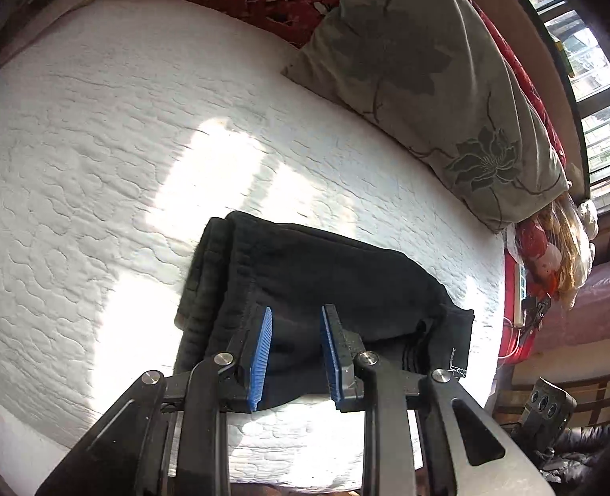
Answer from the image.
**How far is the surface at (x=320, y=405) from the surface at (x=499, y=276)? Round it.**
23 inches.

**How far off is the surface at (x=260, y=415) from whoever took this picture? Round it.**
7 inches.

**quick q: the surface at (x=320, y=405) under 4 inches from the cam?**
Nope.

